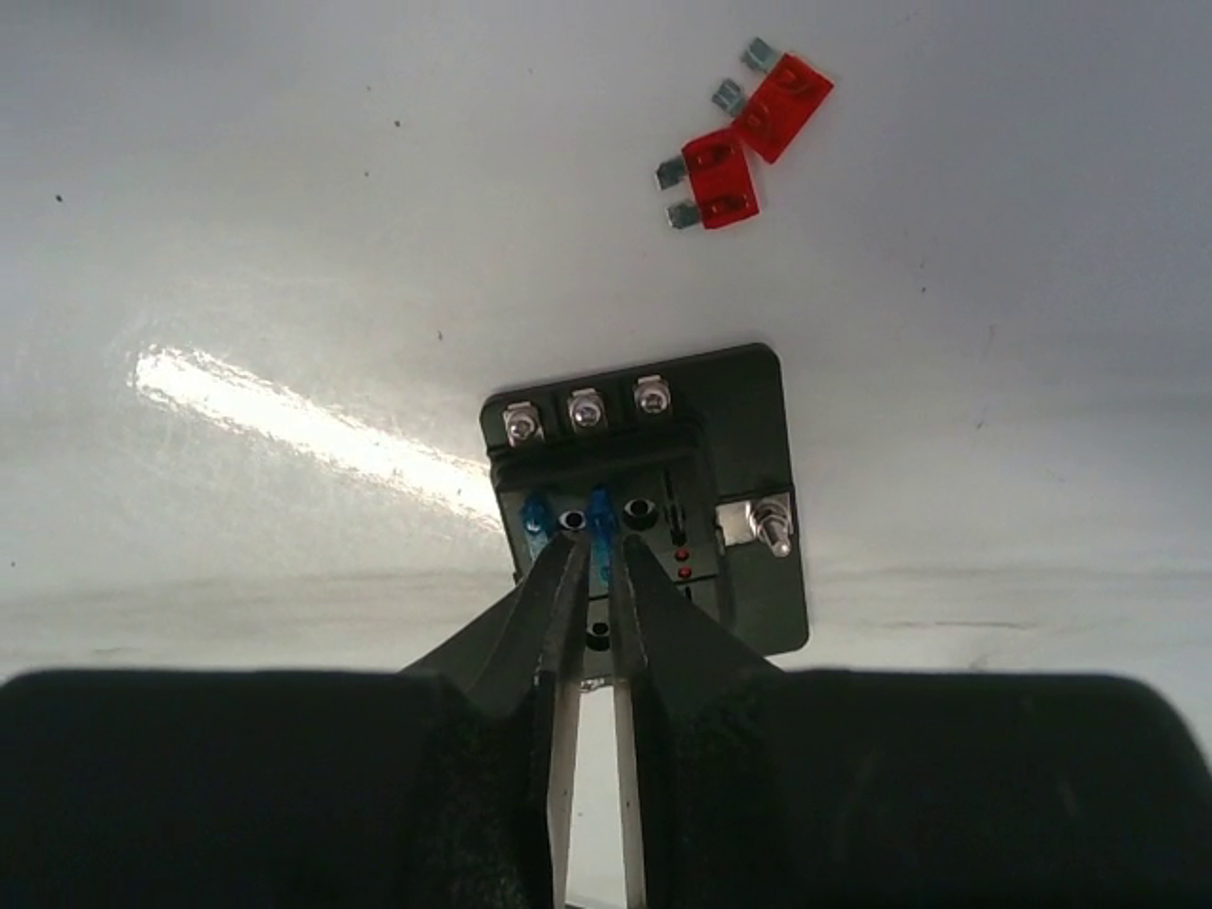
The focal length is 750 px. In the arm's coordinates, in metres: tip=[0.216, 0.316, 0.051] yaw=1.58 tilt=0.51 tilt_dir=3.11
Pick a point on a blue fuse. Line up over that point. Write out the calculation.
Blue fuse: at (599, 516)
Spot straight below the gripper: (584, 514)
Error right in the image ~ 0.003 m
Error up in the image ~ 0.000 m
Image right, in the arm's axes = (cos(yaw), sin(yaw)) = (cos(1.58), sin(1.58)) = (-0.009, 1.000)
Image up, in the arm's axes = (-sin(yaw), cos(yaw)) = (-1.000, -0.009)
Move = error right * image right + error up * image up = 0.003 * (-0.009, 1.000) + 0.000 * (-1.000, -0.009) = (0.000, 0.003) m
New position = tip + move = (0.216, 0.316) + (0.000, 0.003) = (0.216, 0.319) m
Distance to move = sqrt(0.000**2 + 0.003**2) = 0.003 m
Lined up already (within 0.02 m)? 0.003 < 0.02, so yes
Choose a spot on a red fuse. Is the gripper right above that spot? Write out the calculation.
Red fuse: at (712, 161)
Spot straight below the gripper: (584, 514)
Error right in the image ~ 0.028 m
Error up in the image ~ 0.072 m
Image right, in the arm's axes = (cos(yaw), sin(yaw)) = (cos(1.58), sin(1.58)) = (-0.009, 1.000)
Image up, in the arm's axes = (-sin(yaw), cos(yaw)) = (-1.000, -0.009)
Move = error right * image right + error up * image up = 0.028 * (-0.009, 1.000) + 0.072 * (-1.000, -0.009) = (-0.072, 0.027) m
New position = tip + move = (0.216, 0.316) + (-0.072, 0.027) = (0.144, 0.343) m
Distance to move = sqrt((-0.072)**2 + 0.027**2) = 0.077 m
Lined up (within 0.02 m)? 0.077 >= 0.02, so no
